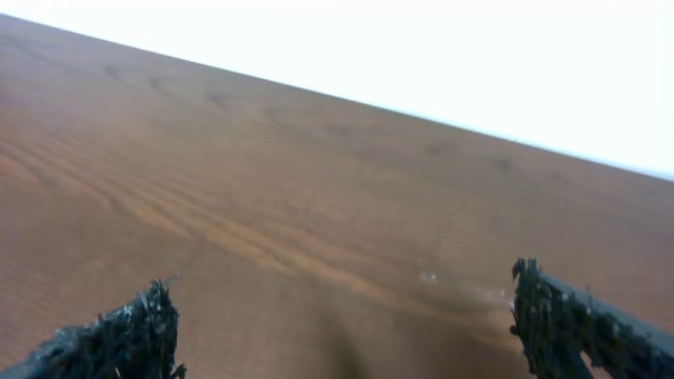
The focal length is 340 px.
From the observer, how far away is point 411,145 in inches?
18.72

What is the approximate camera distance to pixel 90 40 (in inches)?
24.47

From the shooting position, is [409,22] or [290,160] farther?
[409,22]

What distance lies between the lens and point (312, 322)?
0.263m

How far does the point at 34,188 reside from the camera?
1.096ft

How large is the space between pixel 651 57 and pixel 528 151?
16.9 centimetres

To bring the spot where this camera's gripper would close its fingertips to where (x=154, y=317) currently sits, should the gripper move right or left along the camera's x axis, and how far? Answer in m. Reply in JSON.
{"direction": "left", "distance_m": 0.045}

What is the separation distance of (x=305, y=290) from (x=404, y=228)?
0.125 meters

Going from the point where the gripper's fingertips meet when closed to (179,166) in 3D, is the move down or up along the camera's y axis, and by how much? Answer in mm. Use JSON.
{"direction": "up", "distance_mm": 59}

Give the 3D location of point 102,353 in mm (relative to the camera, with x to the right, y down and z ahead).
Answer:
(-47, 34, 69)

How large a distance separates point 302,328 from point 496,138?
419 millimetres

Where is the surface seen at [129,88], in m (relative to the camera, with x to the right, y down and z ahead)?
(-0.305, -0.147, 0.504)

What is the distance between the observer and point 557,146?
50.2cm

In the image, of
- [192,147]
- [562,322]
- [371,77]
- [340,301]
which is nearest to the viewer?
[562,322]

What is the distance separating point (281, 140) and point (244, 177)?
3.44 inches

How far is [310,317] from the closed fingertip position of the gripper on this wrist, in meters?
0.184

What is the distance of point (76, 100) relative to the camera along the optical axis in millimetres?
464

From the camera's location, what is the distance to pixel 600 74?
0.433 m

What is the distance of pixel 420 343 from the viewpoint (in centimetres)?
26.0

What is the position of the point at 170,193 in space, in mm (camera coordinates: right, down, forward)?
(-169, 5, 351)

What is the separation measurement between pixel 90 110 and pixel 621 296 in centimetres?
64.2

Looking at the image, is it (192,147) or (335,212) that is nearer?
(335,212)

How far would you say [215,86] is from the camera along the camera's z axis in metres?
0.539

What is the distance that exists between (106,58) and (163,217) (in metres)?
0.418

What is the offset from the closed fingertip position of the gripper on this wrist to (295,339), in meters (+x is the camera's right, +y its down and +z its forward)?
(-0.028, 0.077, 0.157)

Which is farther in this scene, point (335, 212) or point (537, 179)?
point (537, 179)

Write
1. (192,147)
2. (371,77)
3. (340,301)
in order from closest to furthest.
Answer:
(340,301) → (192,147) → (371,77)
